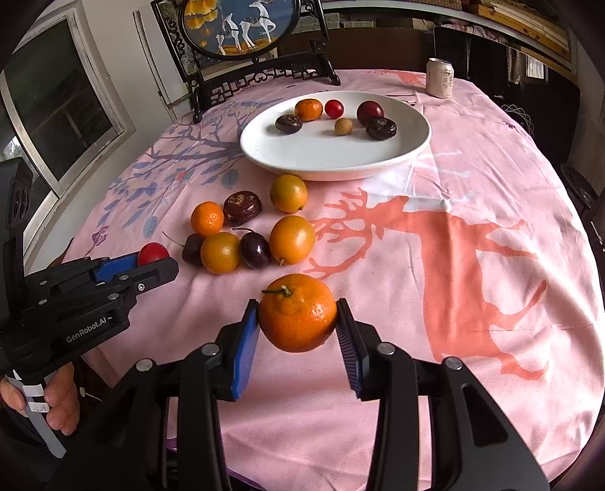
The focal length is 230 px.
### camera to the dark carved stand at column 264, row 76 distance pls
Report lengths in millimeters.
Estimated at 505 mm.

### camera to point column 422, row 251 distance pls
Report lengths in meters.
Its depth is about 0.176 m.

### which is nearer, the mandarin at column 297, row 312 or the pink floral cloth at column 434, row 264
The mandarin is nearer.

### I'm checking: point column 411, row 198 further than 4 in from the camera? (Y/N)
Y

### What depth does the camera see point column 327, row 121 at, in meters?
Roughly 0.328 m.

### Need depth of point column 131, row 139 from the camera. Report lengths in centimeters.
Roughly 99.1 cm.

